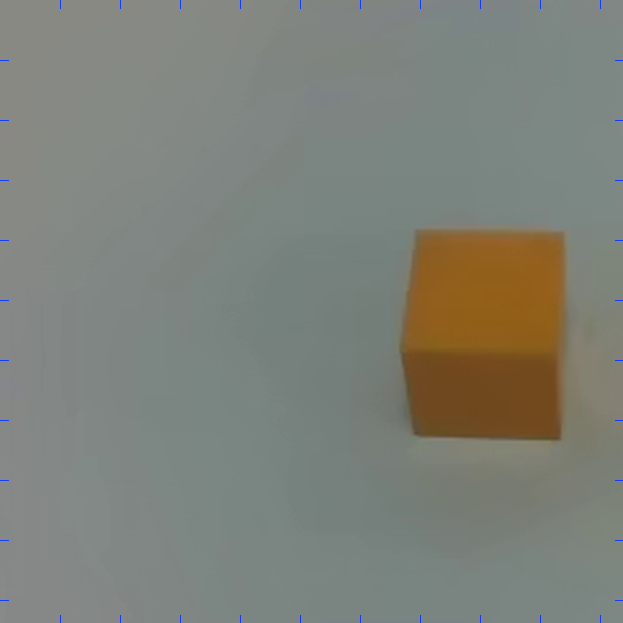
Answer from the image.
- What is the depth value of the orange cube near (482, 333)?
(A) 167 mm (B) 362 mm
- B
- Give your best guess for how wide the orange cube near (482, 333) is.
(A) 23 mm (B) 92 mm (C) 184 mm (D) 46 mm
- D
